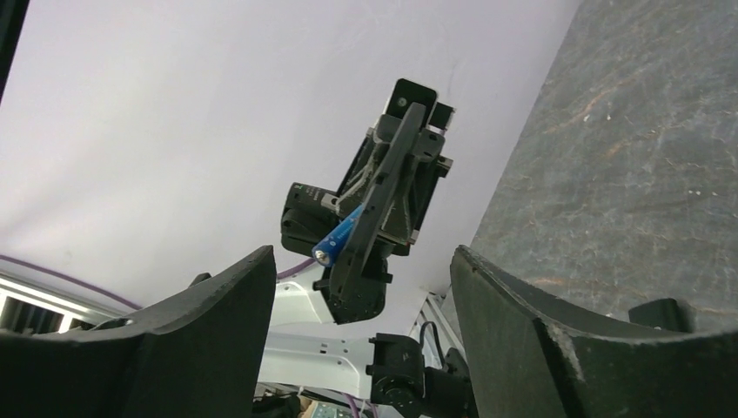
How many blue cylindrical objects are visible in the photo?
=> There is one blue cylindrical object visible.
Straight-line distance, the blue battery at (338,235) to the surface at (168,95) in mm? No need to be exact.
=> 705 millimeters.
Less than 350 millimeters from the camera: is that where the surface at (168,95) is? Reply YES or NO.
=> NO.
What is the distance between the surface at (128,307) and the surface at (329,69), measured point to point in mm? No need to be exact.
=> 638 millimeters.
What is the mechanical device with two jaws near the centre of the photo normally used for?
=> Gripping and holding objects
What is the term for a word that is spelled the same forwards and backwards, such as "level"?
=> Such a word is called a palindrome.
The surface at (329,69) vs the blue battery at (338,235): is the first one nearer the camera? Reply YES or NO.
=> NO.
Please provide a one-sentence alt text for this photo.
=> A black and white robotic arm holds a small blue cylinder above a grey, veined surface, seen between two dark gripper fingers.
